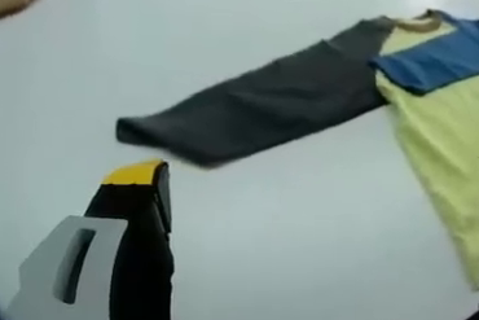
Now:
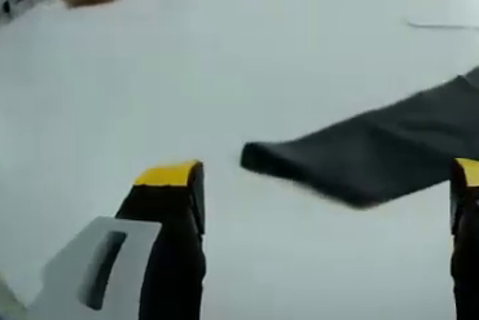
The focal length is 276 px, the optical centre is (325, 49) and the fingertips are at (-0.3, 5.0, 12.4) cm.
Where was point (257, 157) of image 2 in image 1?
[127, 131]
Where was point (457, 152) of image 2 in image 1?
[310, 113]
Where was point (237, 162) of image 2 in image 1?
[114, 136]
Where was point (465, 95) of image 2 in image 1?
[326, 58]
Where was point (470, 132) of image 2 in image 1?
[326, 94]
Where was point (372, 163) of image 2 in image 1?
[225, 129]
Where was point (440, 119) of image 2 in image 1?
[296, 83]
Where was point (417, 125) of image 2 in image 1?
[270, 89]
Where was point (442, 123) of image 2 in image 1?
[297, 87]
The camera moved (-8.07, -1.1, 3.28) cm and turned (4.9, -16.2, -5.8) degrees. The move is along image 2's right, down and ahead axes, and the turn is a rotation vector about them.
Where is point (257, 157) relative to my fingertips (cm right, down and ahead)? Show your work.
Match in image 1: (127, 131)
Lens distortion: too large to triangulate
Estimated depth: about 24.3 cm
Right of the camera: about -6.4 cm
Down from the camera: about 10.2 cm
Offset = (right, down, depth) - fingertips = (-6.4, 10.2, 24.3) - (-0.3, 5.0, 12.4) = (-6.1, 5.2, 11.9) cm
Between the fingers? no
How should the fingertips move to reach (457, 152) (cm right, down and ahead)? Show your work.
Match in image 1: (310, 113)
Lens distortion: too large to triangulate
Estimated depth: about 24.5 cm
Right of the camera: about 13.5 cm
Down from the camera: about 10.5 cm
Offset = (right, down, depth) - fingertips = (13.5, 10.5, 24.5) - (-0.3, 5.0, 12.4) = (13.8, 5.5, 12.1) cm
Between the fingers? no
